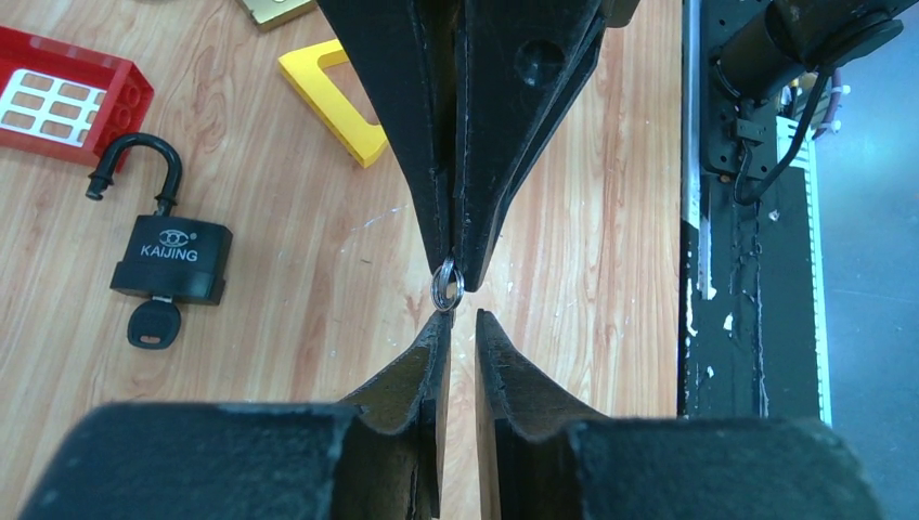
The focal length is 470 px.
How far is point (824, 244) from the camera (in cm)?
40.6
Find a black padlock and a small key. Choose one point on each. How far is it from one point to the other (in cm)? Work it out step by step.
Black padlock: at (170, 268), depth ≈ 27.0 cm
Small key: at (154, 324), depth ≈ 27.0 cm
Gap across the image ≈ 3.4 cm
Depth gap = 27.0 − 27.0 = 0.0 cm
Distance = √(gap across the image² + depth gap²) = √(3.4² + 0.0²) = 3.4 cm
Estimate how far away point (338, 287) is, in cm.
31.5
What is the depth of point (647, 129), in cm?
39.6
